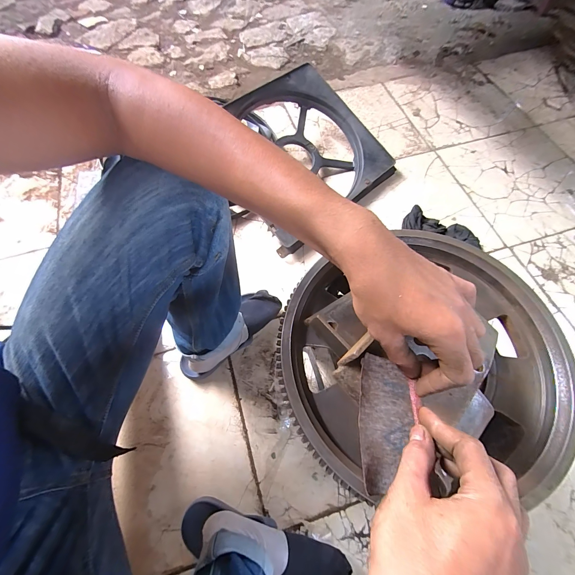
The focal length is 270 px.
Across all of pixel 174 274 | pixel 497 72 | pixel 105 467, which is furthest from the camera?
pixel 497 72

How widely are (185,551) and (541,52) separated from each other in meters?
1.928

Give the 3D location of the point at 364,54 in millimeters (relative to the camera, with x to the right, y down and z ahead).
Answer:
(328, -1000, 1166)

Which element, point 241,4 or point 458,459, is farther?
point 241,4

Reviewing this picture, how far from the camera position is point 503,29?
117.1cm

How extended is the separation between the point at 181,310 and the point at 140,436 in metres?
0.375

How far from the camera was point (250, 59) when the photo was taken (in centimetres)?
117.9

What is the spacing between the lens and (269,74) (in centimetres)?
116.2

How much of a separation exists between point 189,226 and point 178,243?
0.067 feet

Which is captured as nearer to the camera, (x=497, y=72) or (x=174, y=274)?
(x=174, y=274)

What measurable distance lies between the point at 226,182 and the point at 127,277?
14.3 centimetres

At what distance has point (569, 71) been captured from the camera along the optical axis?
3.381ft

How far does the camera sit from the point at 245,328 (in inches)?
23.27

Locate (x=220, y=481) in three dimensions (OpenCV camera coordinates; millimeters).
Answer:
(-135, 393, 548)

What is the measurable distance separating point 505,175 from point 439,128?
28.2 centimetres

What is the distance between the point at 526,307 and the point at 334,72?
1257mm

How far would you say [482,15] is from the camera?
4.022 feet

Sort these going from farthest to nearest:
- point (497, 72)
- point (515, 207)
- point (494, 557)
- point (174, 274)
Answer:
point (497, 72)
point (515, 207)
point (174, 274)
point (494, 557)

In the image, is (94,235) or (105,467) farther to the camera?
(105,467)

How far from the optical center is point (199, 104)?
0.202 m

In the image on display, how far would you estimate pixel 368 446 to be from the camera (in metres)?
0.208

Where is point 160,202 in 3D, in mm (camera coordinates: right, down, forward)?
(-115, -76, 246)

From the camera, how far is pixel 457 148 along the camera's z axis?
0.926 m
